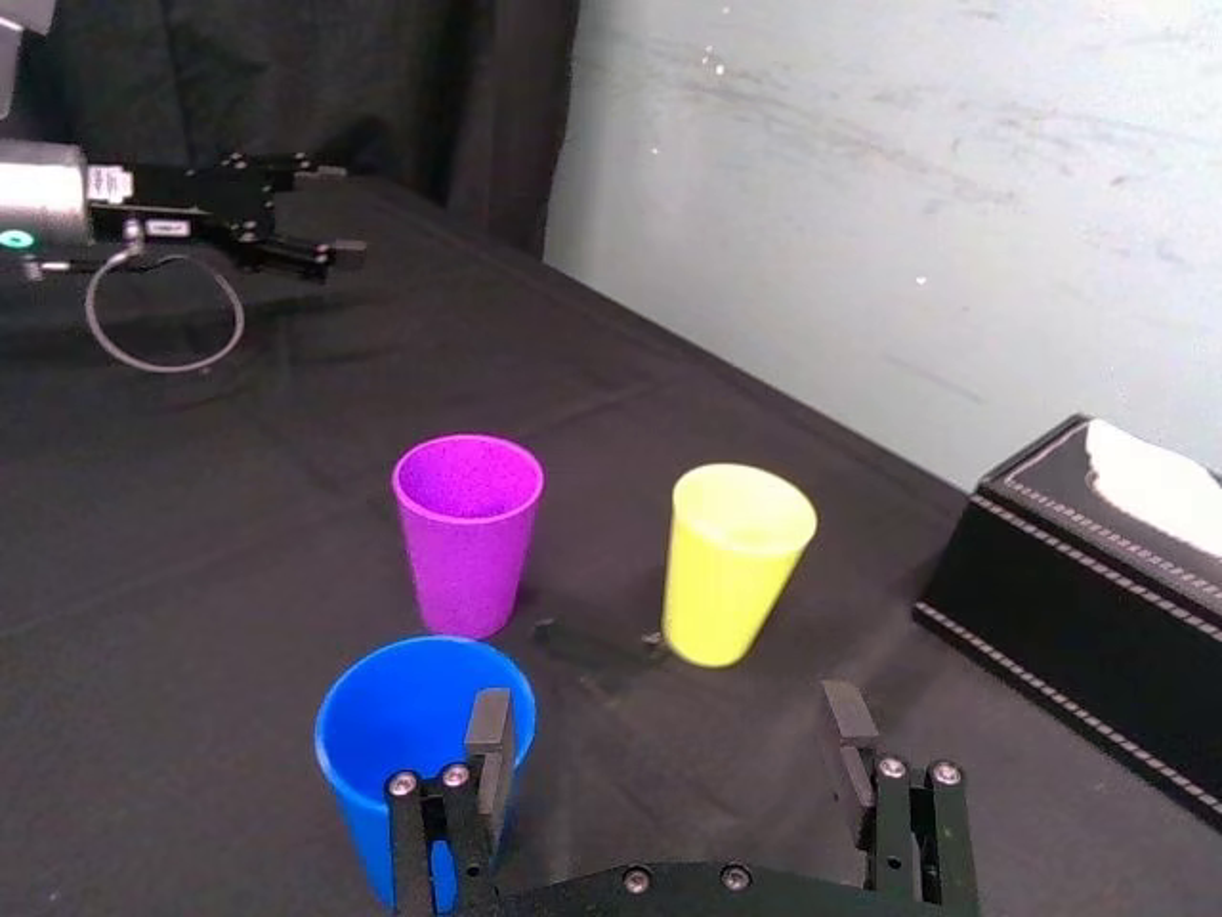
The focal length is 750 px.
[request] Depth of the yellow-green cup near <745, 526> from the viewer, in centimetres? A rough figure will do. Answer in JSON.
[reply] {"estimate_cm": 36}
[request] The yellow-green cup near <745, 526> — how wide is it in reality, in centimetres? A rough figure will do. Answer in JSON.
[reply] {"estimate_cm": 5}
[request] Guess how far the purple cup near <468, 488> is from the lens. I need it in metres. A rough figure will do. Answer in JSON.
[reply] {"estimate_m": 0.36}
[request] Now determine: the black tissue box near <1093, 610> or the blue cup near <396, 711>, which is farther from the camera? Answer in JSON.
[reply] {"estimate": "black tissue box"}
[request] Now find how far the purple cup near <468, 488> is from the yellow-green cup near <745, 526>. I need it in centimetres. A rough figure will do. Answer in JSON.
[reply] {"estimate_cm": 13}
